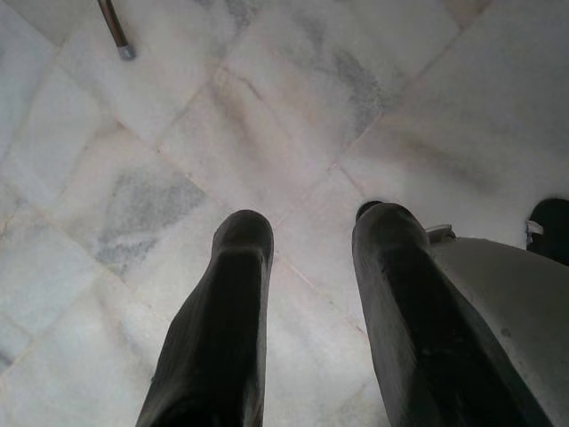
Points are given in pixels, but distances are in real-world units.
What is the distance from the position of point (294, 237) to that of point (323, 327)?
16.2cm

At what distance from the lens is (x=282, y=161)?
23.89 inches

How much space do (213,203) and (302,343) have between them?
0.287 metres

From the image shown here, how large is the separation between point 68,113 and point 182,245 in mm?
317

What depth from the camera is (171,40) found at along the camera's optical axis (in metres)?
0.622

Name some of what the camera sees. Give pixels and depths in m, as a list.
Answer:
- tiled floor [222, 116]: 0.617 m

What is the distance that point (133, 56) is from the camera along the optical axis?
0.631 meters

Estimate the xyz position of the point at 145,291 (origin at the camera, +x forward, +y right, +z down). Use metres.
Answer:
(0.662, -0.259, 0.143)

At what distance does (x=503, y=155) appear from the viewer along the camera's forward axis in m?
0.562

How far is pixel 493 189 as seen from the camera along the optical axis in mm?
566

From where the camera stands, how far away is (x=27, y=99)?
66.4 cm

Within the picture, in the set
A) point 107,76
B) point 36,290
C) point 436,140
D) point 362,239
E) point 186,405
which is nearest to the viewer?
point 186,405

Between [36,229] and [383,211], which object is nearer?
[383,211]

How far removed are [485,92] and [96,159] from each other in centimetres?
66.4

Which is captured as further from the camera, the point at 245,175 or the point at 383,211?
the point at 245,175

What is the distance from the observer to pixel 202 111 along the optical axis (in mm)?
621

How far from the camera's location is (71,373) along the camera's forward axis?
0.701 metres

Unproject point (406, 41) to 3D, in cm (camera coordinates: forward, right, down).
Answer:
(57.6, 18.9, -27.2)
